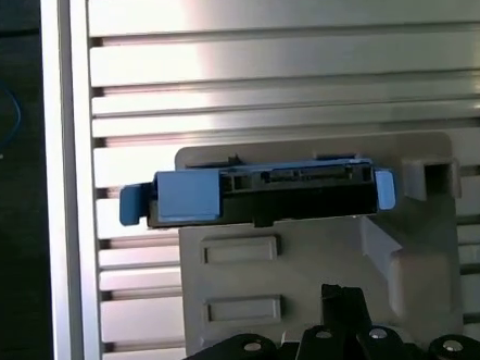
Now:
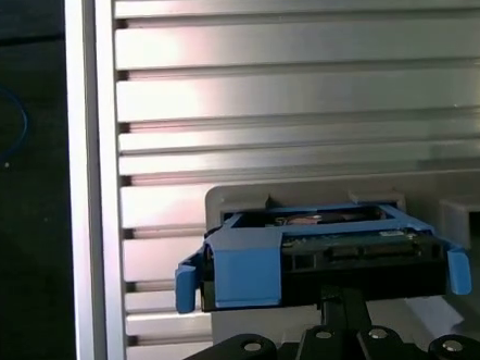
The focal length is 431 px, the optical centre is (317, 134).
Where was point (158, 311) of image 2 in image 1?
[131, 267]
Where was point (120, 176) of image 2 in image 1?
[93, 138]
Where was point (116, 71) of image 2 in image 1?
[90, 37]
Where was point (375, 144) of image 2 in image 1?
[338, 106]
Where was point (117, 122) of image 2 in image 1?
[91, 86]
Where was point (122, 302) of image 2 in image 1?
[95, 259]
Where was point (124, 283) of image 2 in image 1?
[98, 240]
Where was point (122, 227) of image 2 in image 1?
[95, 187]
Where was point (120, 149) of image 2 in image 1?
[93, 112]
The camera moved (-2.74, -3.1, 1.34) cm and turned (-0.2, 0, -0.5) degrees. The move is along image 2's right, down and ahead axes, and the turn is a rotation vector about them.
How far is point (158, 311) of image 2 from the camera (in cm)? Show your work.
Match in image 1: (131, 267)
Lens distortion: small
With the camera's turn undone = (131, 267) rotated by (0.2, 0, 0.5) degrees = (130, 264)
Disparity in y = 264 - 311 = -47 px
Pixels from centre = 264 - 134 = 130 px
Depth = (focal length * move down - pixels from centre * move ahead) / disparity = (431 * (-3.1) - 130 * 1.34) / (-47) = (-1336.1 - 174.2) / (-47) = -1510.3 / (-47) = 32.1 cm
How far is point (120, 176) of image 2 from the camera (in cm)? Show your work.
Match in image 1: (93, 138)
Lens distortion: small
With the camera's turn undone = (93, 138) rotated by (0.2, 0, 0.5) degrees = (93, 135)
Disparity in y = 135 - 176 = -41 px
Pixels from centre = 135 - 134 = 1 px
Depth = (focal length * move down - pixels from centre * move ahead) / disparity = (431 * (-3.1) - 1 * 1.34) / (-41) = (-1336.1 - 1.34) / (-41) = -1337.44 / (-41) = 32.6 cm
